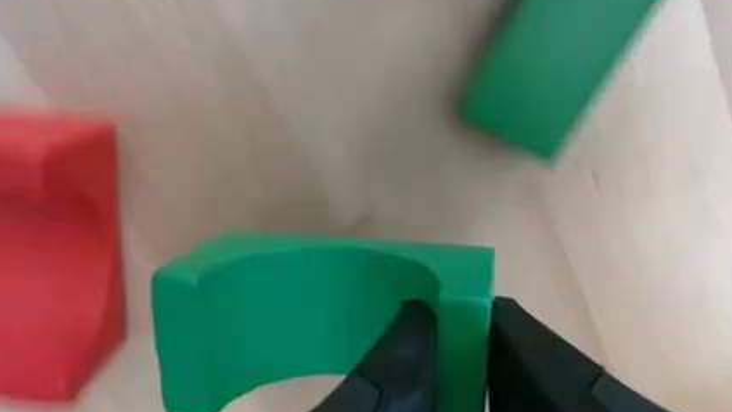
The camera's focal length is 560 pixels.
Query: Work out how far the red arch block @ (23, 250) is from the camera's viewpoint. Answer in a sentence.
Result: The red arch block @ (23, 250) is at a depth of 0.127m.
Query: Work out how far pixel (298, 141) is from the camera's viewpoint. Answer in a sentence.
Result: Pixel (298, 141) is at a depth of 0.135m.
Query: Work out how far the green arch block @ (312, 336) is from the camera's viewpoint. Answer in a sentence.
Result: The green arch block @ (312, 336) is at a depth of 0.113m.
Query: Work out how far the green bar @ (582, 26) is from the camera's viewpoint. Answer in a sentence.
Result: The green bar @ (582, 26) is at a depth of 0.108m.
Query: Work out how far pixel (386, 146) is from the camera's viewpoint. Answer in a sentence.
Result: Pixel (386, 146) is at a depth of 0.133m.
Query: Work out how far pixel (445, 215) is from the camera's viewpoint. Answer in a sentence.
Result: Pixel (445, 215) is at a depth of 0.137m.
